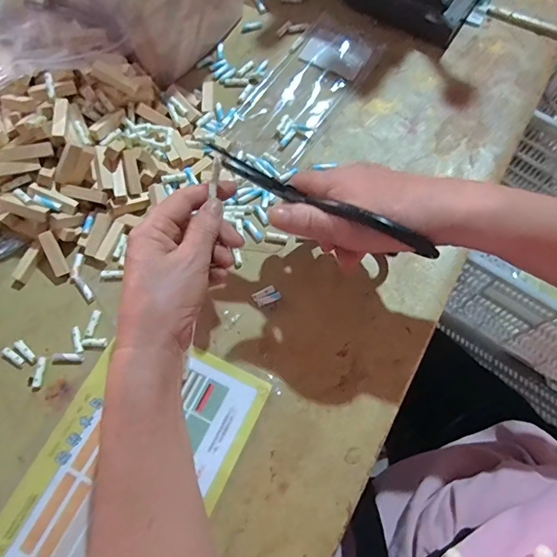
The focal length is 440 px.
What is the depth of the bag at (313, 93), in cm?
46.7
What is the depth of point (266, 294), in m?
0.38
